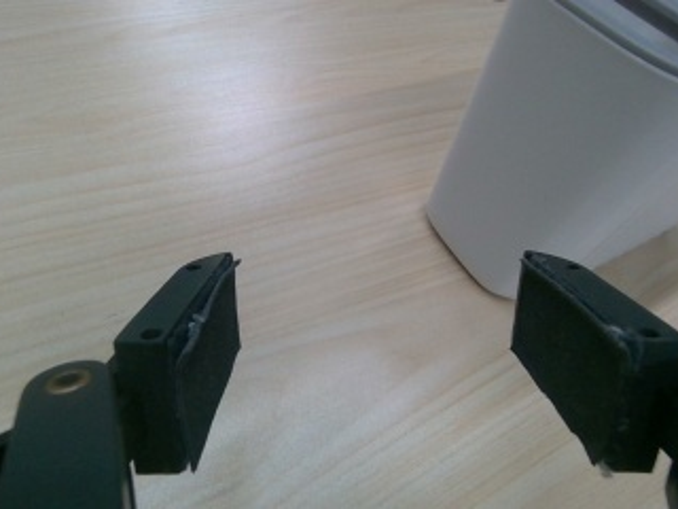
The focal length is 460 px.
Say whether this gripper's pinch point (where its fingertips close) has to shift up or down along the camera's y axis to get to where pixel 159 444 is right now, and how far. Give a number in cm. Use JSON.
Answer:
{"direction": "down", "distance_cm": 2.2}

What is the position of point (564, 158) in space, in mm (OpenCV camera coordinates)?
(72, -31, 147)

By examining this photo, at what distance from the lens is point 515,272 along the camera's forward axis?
0.612 feet

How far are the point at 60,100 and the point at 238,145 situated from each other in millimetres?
93

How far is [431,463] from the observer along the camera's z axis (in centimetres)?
15.7

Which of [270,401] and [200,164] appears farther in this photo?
[200,164]

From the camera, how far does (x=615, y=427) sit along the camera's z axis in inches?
2.80

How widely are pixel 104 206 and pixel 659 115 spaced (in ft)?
0.66

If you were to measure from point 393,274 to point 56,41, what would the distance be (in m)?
0.23

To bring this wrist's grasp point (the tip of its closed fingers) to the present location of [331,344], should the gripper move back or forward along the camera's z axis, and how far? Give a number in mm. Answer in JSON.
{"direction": "forward", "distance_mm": 63}

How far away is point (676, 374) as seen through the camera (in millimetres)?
68

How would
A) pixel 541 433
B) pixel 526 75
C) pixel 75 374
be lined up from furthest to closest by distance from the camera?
1. pixel 541 433
2. pixel 526 75
3. pixel 75 374

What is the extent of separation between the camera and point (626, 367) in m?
0.07

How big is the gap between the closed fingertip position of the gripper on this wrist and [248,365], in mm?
74

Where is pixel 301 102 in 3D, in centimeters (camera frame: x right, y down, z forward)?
(-2.1, -8.6, 26.1)

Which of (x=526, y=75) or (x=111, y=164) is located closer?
(x=526, y=75)

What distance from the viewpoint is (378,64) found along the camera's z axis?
0.985ft

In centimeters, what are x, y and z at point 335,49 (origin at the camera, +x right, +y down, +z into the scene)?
(-0.2, -13.4, 30.2)

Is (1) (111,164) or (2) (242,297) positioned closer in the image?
(2) (242,297)

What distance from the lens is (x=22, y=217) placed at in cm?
18.5

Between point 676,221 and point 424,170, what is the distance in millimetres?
137

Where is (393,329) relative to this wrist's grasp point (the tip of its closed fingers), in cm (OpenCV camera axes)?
(1.4, 2.3, 7.2)

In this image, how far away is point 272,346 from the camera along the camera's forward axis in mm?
172

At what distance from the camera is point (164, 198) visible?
0.669 feet

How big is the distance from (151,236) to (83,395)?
0.454 feet

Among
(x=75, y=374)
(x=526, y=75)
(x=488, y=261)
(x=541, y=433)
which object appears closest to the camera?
(x=75, y=374)

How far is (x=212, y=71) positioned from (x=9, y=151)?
114 mm
